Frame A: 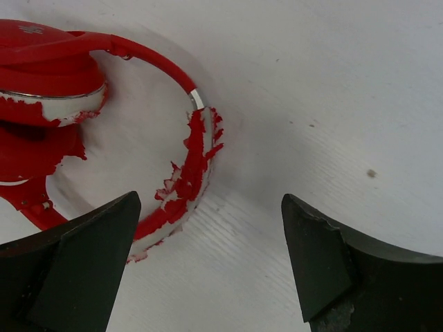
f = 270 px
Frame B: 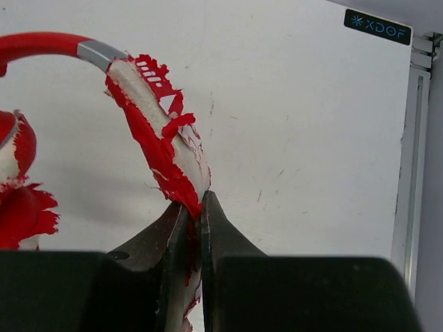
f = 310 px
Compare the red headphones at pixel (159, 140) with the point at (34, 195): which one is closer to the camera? Going with the red headphones at pixel (159, 140).
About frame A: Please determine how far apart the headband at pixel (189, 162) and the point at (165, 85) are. Somewhere around 70 mm.
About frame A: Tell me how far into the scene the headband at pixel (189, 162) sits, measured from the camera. Looks like 191 mm.
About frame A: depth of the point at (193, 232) The camera is 226 mm from the point at (193, 232).
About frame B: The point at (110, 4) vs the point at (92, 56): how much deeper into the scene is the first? 320 mm.
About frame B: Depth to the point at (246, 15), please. Looks like 464 mm.
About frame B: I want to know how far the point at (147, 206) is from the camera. Its depth is about 387 mm.
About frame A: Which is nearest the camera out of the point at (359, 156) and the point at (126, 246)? That would be the point at (126, 246).
